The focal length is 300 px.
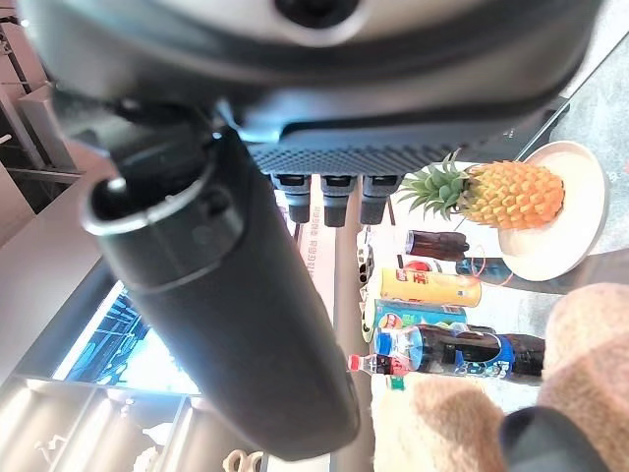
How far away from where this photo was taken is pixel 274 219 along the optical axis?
0.07 metres

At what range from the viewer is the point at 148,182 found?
2.43 inches

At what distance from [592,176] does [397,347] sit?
0.30 metres

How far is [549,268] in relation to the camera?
0.37 metres

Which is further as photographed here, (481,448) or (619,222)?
(619,222)

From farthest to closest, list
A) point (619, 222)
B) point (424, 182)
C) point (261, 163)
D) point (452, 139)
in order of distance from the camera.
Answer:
point (424, 182), point (619, 222), point (261, 163), point (452, 139)

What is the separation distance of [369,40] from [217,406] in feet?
0.32

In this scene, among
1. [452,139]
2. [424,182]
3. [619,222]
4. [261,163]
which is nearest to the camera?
[452,139]

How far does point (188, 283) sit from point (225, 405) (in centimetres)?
4.4

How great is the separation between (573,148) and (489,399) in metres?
0.39

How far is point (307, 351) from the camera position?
0.291 feet

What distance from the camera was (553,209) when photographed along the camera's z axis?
367 mm

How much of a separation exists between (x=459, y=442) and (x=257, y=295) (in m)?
0.08

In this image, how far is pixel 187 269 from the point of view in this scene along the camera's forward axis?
2.58 inches

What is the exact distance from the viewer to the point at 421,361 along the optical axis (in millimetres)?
373

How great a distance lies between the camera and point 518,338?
1.256 feet

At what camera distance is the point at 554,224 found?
0.38 m

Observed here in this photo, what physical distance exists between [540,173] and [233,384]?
0.43 metres

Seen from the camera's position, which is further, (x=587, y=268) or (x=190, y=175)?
(x=587, y=268)

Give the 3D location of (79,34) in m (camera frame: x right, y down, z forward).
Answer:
(-0.037, -0.033, 0.047)

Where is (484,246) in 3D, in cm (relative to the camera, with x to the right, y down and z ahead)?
(34.1, 0.1, 58.6)

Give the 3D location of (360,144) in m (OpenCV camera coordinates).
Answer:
(0.011, -0.022, 0.065)
